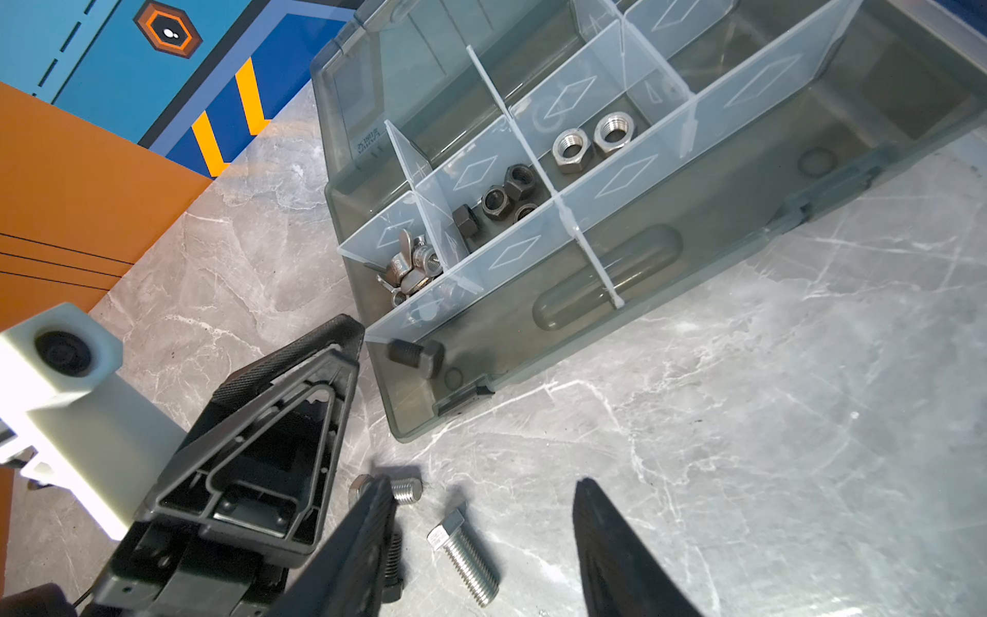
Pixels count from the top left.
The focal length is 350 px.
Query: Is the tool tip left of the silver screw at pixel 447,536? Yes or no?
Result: No.
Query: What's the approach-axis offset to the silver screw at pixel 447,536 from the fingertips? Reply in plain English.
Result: The approach-axis offset between the TCP and the silver screw at pixel 447,536 is 0.066 metres.
